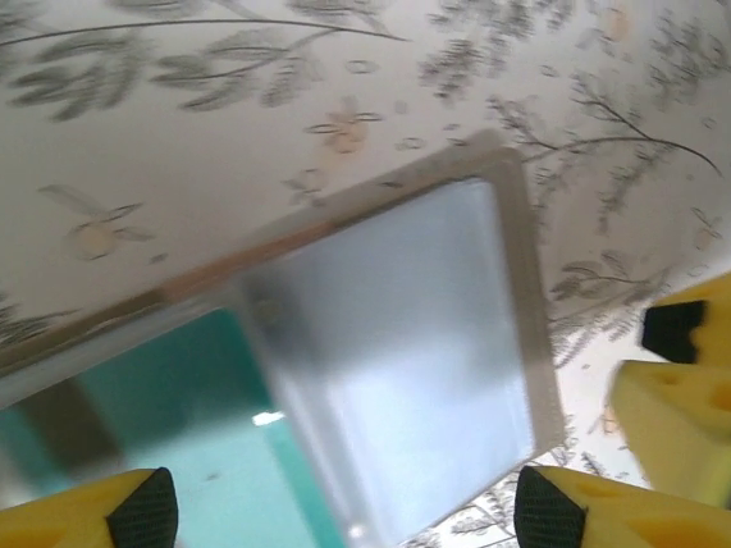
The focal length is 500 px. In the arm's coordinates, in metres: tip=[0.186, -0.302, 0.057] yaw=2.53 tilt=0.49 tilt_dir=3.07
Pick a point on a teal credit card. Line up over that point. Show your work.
Teal credit card: at (181, 403)
Where the gripper would land: (285, 418)
Error right in the image ≈ -0.024 m
Error up in the image ≈ 0.009 m
Image right, in the arm's axes = (cos(yaw), sin(yaw)) = (cos(2.53), sin(2.53)) = (-0.819, 0.574)
Image up, in the arm's axes = (-sin(yaw), cos(yaw)) = (-0.574, -0.819)
Move = error right · image right + error up · image up = -0.024 · (-0.819, 0.574) + 0.009 · (-0.574, -0.819) = (0.014, -0.021) m
Target = tip + move = (0.186, -0.302) + (0.014, -0.021) = (0.200, -0.323) m
Length of the move = √(0.014² + (-0.021)²) = 0.025 m
Already lined up (within 0.02 m)? 0.025 ≥ 0.02, so no
